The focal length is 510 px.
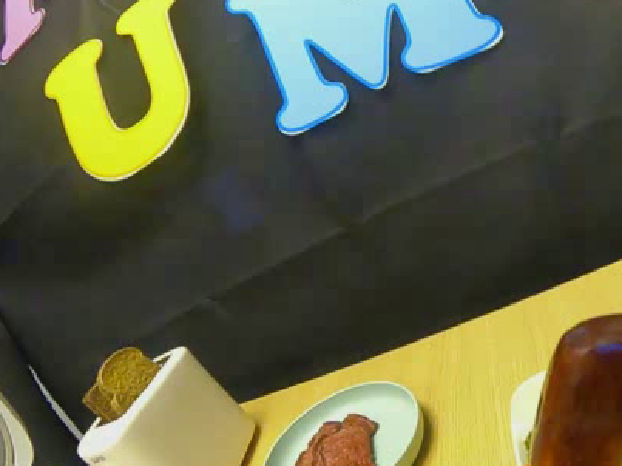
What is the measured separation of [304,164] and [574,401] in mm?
710

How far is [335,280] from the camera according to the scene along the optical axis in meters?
0.798

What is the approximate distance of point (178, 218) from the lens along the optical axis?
881 millimetres

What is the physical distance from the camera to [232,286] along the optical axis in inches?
34.58

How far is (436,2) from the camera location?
632 millimetres

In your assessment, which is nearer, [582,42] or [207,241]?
[582,42]

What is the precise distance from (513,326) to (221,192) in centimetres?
52.9

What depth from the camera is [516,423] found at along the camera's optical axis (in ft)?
1.178

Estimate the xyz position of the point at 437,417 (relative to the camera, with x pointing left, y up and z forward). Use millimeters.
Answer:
(-113, -208, 458)

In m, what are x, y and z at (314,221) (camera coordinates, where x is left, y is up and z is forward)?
(-0.005, 0.020, 0.785)

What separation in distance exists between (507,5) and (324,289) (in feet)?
1.817

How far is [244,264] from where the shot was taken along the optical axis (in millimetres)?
856

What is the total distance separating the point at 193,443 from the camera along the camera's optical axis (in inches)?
21.90

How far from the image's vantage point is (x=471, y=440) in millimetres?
391

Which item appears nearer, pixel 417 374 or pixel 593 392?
pixel 593 392

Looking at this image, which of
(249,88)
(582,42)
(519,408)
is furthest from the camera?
(249,88)

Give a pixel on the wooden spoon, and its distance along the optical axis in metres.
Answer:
(599, 420), 0.072 metres

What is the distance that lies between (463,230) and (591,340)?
0.646 meters
